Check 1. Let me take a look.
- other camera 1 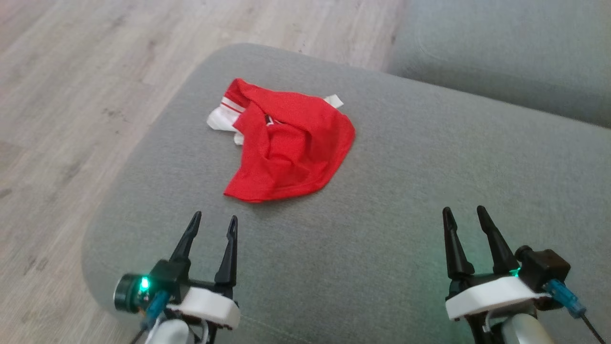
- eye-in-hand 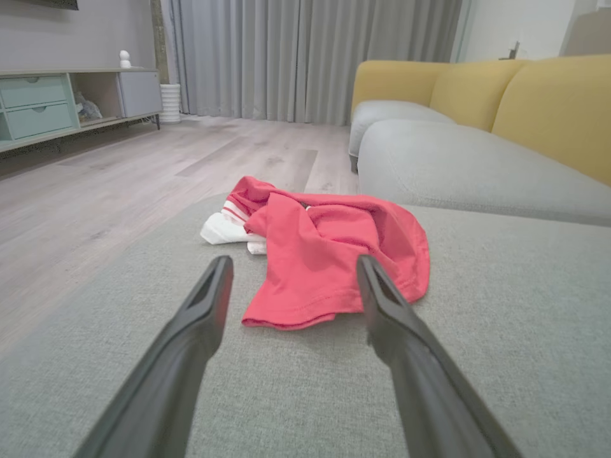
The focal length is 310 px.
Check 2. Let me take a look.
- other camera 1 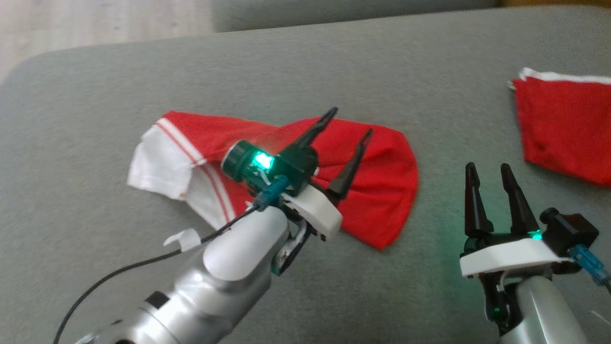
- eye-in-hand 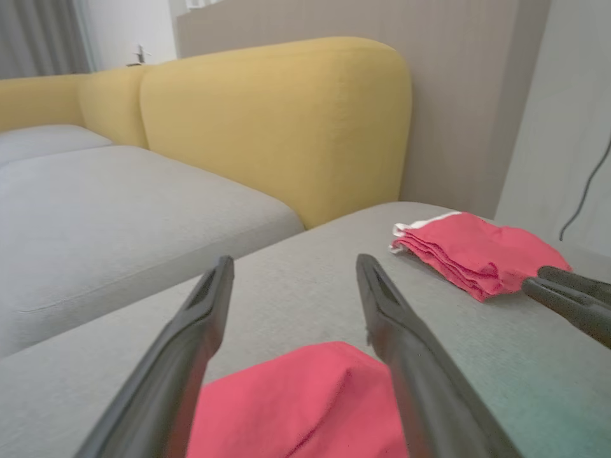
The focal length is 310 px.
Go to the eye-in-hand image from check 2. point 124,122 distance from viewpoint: 58.1 inches
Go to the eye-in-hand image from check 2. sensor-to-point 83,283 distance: 16.9 inches
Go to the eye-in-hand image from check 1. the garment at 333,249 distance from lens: 9.4 inches
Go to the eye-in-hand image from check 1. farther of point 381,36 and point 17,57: Point 381,36
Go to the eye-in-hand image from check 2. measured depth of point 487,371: 9.8 inches
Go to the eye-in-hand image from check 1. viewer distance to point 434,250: 13.2 inches
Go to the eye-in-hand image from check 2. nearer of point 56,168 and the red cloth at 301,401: The red cloth at 301,401
